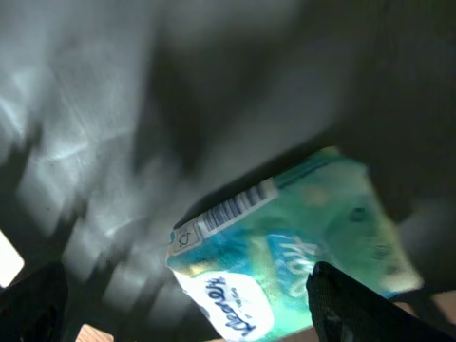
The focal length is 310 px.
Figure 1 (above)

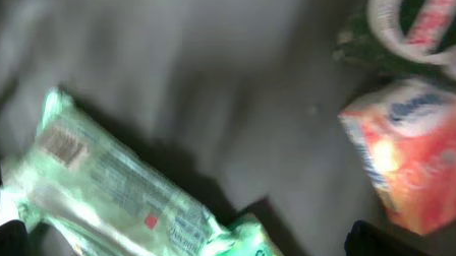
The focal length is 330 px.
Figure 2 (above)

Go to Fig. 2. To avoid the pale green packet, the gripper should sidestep right.
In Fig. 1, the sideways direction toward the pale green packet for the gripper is right.
